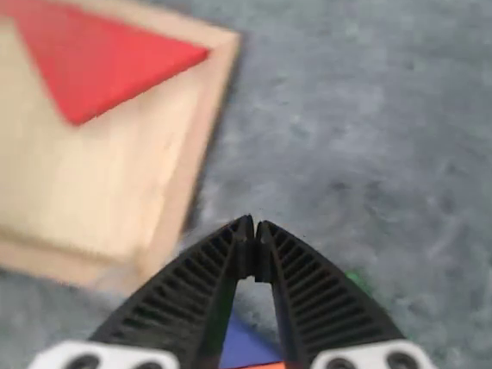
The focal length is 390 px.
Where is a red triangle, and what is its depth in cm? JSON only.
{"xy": [96, 60], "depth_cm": 17.0}
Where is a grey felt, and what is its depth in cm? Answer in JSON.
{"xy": [383, 131], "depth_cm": 18.7}
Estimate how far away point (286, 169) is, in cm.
18.1
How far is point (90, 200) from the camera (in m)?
0.173
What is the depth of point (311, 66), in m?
0.186
